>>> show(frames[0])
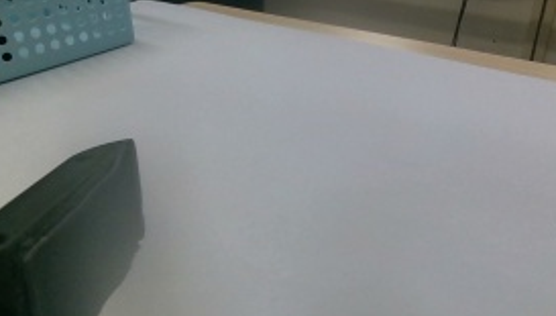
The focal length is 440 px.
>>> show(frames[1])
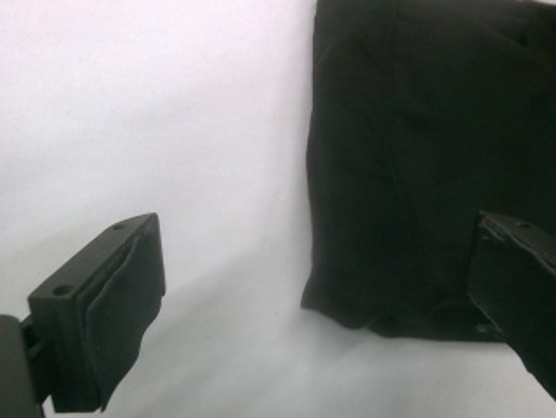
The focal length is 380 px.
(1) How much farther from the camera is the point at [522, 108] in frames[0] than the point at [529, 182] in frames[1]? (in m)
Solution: 0.157 m
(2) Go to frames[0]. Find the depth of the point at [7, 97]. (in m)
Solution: Around 0.393 m
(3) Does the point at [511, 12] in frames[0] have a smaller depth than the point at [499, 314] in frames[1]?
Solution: No
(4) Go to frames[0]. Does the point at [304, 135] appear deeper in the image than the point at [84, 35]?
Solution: No
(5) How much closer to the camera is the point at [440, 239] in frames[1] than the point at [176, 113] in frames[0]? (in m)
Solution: 0.211 m
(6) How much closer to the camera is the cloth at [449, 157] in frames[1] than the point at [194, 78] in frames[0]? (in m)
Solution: 0.242 m
